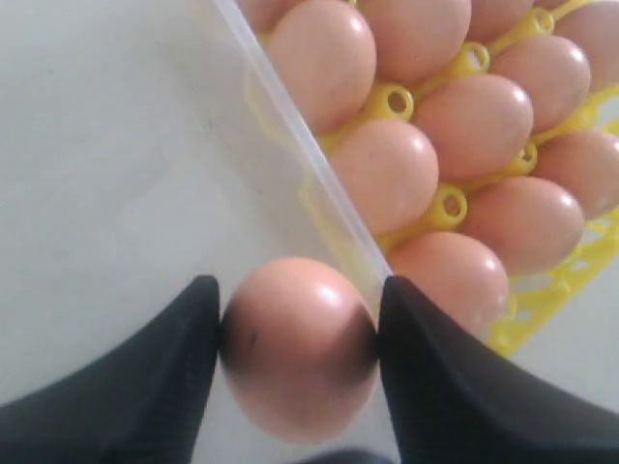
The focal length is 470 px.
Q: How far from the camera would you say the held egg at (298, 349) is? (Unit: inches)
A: 4.3 inches
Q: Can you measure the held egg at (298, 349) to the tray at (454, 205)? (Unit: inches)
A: 4.6 inches
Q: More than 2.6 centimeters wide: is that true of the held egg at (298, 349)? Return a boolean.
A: True
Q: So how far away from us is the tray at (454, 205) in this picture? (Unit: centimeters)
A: 20.0 centimeters
